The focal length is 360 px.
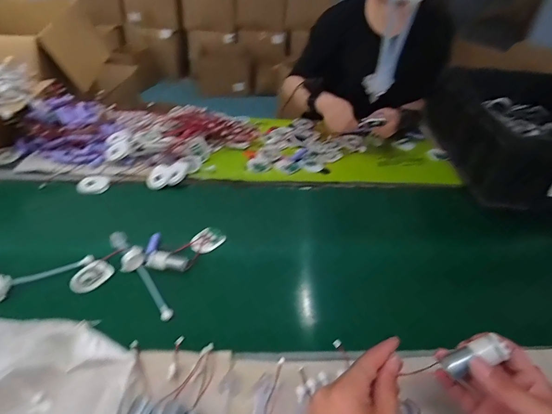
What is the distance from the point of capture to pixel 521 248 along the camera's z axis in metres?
0.915

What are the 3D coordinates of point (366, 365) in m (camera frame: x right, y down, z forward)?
(0.083, 0.146, 0.329)

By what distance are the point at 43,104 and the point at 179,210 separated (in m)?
0.406

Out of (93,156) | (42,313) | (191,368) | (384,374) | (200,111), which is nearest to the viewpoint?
(384,374)

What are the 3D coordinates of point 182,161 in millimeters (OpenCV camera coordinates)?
(-214, -104, 824)

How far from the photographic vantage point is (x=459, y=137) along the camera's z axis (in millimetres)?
1005

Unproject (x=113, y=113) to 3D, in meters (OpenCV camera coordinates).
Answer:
(-0.459, -0.263, 1.014)

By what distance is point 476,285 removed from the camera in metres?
1.054

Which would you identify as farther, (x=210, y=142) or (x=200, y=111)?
(x=200, y=111)

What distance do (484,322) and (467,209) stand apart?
0.524 metres

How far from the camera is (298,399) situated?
0.431 metres

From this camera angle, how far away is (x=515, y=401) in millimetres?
320

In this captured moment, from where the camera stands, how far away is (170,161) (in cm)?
84.9

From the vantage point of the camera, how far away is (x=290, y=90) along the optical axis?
116.3 cm

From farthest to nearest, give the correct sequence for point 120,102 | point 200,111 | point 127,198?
point 120,102 > point 200,111 > point 127,198

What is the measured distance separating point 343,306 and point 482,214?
26.64 inches

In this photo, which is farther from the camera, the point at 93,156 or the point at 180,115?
the point at 180,115

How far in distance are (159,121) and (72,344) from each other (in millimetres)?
652

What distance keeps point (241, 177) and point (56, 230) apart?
0.506 meters

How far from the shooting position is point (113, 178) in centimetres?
80.5

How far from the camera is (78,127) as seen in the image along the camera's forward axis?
888 mm

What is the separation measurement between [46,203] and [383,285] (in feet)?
3.407

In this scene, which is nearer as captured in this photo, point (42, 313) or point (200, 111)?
point (42, 313)
